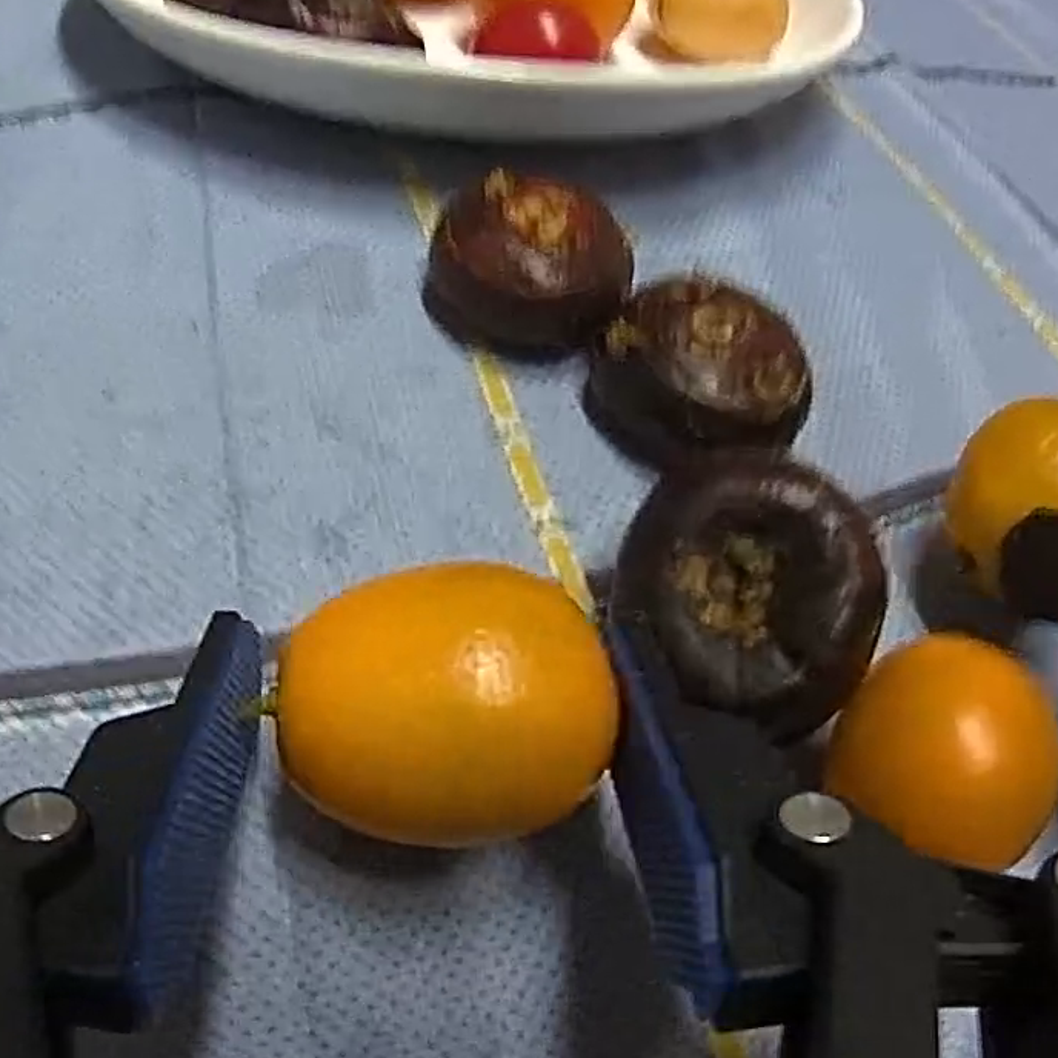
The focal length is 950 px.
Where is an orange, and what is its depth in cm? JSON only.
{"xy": [442, 700], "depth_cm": 9.8}
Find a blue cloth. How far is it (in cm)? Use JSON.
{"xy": [100, 354], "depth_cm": 17.9}
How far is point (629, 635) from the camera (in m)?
0.116
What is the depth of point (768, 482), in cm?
13.3
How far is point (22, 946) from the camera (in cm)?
6.0
